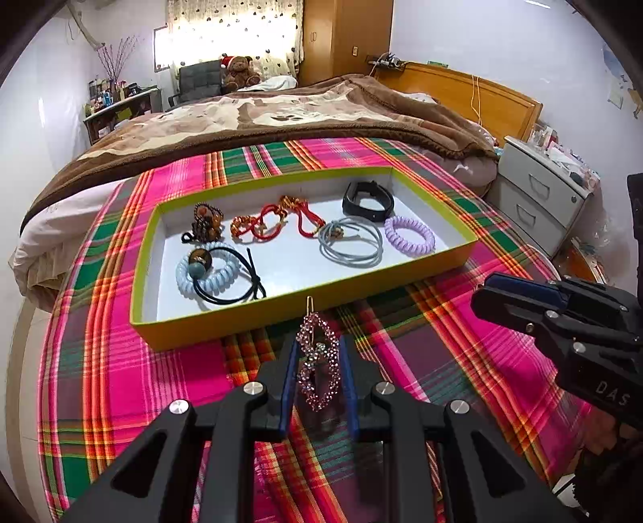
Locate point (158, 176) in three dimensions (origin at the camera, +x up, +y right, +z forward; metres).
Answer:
(0.165, -0.261, 0.320)

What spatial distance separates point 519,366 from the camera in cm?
13.9

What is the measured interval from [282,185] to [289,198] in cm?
1.6

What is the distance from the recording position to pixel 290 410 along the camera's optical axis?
77 mm

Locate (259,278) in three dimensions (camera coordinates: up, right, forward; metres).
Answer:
(-0.001, -0.043, 0.181)

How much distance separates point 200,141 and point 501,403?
25.85 inches

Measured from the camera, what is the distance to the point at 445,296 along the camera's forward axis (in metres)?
0.19

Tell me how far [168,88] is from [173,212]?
2.60 metres

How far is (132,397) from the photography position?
11.4 centimetres

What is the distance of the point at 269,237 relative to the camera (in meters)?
0.21

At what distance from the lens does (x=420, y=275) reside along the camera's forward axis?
0.611 ft

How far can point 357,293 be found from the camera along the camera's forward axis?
168 millimetres

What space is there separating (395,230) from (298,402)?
185 mm

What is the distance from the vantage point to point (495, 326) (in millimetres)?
166

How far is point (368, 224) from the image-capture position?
0.24 meters

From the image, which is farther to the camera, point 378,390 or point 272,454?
point 272,454

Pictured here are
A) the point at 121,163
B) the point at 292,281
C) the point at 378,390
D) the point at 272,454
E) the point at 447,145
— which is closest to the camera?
the point at 378,390

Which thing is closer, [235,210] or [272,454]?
[272,454]

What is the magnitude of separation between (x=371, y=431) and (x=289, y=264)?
149mm

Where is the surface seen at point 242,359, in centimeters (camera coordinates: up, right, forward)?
(-5.2, -4.7, 14.4)

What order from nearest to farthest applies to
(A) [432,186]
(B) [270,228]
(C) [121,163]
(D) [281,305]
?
(D) [281,305], (B) [270,228], (A) [432,186], (C) [121,163]

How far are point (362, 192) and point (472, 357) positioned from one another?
0.22m

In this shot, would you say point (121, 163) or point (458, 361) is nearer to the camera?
point (458, 361)
